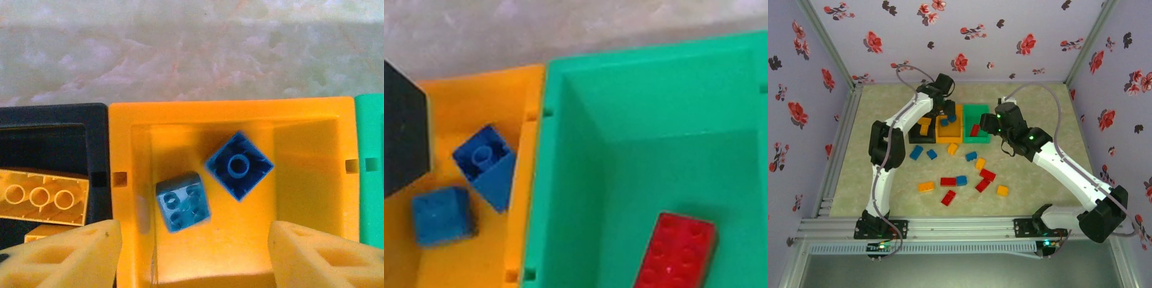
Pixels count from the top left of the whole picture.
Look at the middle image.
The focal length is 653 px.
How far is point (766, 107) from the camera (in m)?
0.30
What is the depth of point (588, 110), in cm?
38.0
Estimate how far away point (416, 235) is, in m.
0.41
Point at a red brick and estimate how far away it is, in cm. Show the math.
Position in the image: (672, 273)
Edge pixels: (641, 266), (701, 285)
Size in the image = √((701 − 641)² + (285 − 266)²) = 63 px
True size ≈ 3.3 cm
Depth = focal length × true size / size in the image = 653 × 3.3 / 63 = 34.2 cm
